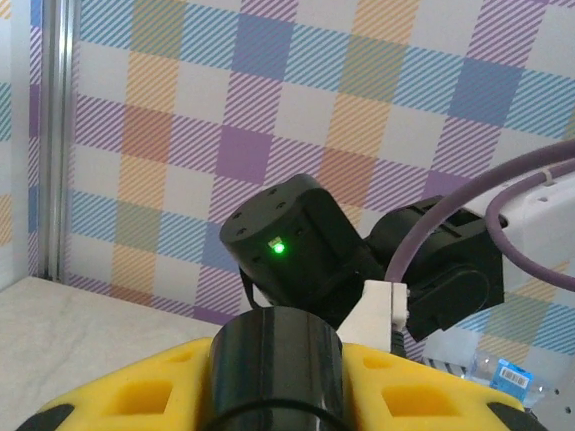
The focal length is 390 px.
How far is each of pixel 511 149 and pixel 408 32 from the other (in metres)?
0.247

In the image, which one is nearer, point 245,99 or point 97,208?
point 245,99

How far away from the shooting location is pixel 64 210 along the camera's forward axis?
2.384ft

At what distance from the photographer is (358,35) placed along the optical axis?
604 millimetres

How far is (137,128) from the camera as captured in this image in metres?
0.680

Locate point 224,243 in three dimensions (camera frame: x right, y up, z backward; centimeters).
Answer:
(-3.6, -1.6, -22.4)

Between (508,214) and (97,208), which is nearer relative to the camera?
(508,214)

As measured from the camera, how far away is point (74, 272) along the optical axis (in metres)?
0.775

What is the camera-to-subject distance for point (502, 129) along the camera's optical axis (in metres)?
0.623

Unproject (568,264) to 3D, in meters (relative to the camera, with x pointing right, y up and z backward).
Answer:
(0.459, -0.080, -0.649)

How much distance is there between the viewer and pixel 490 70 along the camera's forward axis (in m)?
0.601

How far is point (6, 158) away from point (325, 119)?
51.4cm

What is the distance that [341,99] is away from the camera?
0.633m

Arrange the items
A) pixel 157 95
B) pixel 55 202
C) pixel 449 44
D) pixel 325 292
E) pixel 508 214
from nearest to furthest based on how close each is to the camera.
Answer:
1. pixel 325 292
2. pixel 508 214
3. pixel 449 44
4. pixel 157 95
5. pixel 55 202

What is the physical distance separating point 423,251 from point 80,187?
681mm

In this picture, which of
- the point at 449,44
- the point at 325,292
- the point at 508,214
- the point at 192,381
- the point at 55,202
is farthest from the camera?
the point at 55,202

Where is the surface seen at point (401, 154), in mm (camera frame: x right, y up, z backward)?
(186, 100, -647)

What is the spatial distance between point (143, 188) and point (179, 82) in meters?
0.201

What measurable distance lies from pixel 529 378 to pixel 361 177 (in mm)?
401

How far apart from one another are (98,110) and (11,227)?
0.249 metres

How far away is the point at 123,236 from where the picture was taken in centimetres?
74.1

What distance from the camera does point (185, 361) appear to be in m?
0.078
